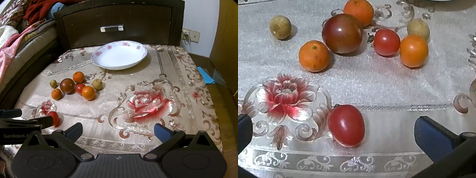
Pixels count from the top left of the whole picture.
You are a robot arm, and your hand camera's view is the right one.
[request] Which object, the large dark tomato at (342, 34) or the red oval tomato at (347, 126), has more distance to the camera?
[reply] the large dark tomato
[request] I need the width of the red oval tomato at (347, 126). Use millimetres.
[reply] 29 mm
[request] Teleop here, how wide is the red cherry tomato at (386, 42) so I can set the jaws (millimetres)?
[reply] 28 mm
